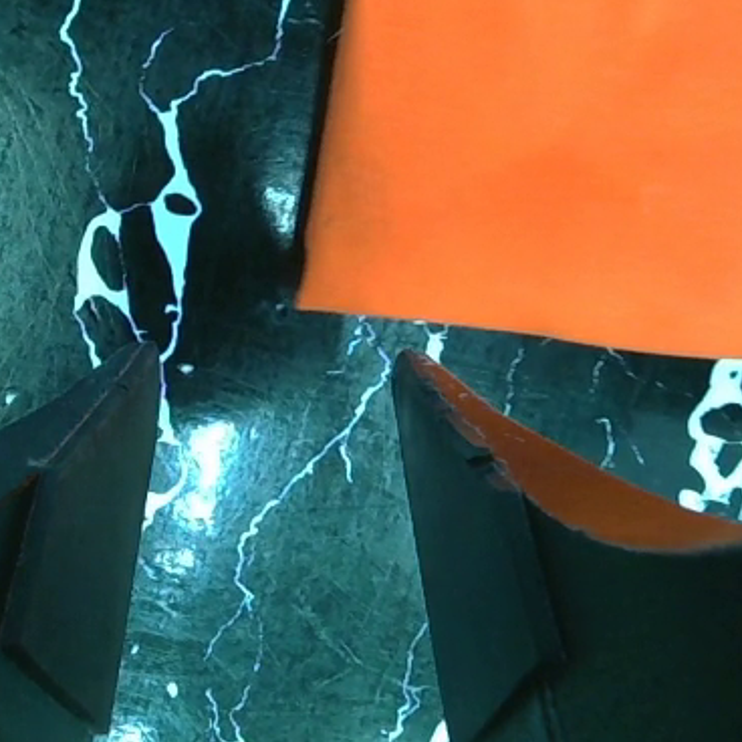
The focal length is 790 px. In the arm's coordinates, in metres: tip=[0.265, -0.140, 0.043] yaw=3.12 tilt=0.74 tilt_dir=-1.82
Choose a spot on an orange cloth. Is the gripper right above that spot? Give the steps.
Orange cloth: at (628, 119)
Spot straight below the gripper: (249, 335)
Error right in the picture ≈ 0.082 m
Error up in the picture ≈ 0.050 m
Picture right, in the arm's axes = (cos(yaw), sin(yaw)) = (cos(3.12), sin(3.12)) = (-1.000, 0.022)
Picture up, in the arm's axes = (-sin(yaw), cos(yaw)) = (-0.022, -1.000)
Move = error right · picture right + error up · picture up = 0.082 · (-1.000, 0.022) + 0.050 · (-0.022, -1.000) = (-0.083, -0.048) m
Goal = tip + move = (0.265, -0.140) + (-0.083, -0.048) = (0.182, -0.188) m
Distance to move = √((-0.083)² + (-0.048)²) = 0.096 m
Lined up (within 0.02 m)? 0.096 ≥ 0.02, so no
